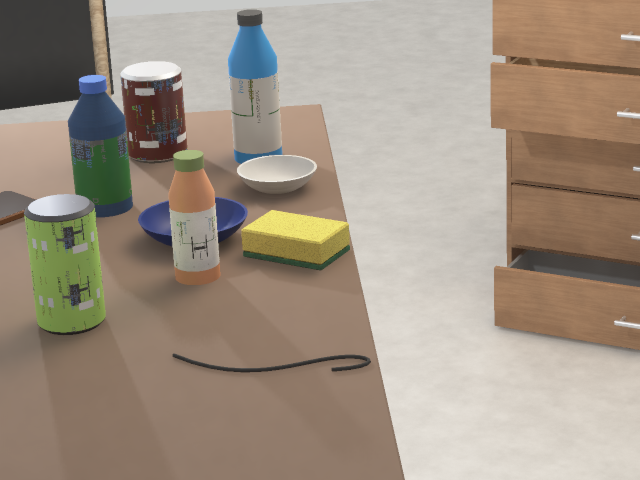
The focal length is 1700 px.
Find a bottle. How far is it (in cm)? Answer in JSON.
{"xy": [100, 149], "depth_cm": 188.0}
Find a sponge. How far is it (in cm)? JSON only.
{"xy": [295, 239], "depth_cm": 174.0}
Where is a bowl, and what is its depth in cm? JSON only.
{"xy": [277, 173], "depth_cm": 199.9}
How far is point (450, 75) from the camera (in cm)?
540.3
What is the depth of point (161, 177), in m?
2.025
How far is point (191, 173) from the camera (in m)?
1.684
